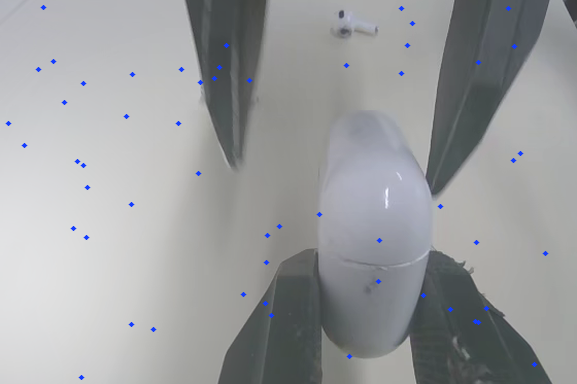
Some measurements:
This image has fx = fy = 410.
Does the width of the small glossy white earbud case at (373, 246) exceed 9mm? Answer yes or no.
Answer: yes
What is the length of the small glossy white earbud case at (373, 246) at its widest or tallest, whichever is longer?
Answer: 51mm
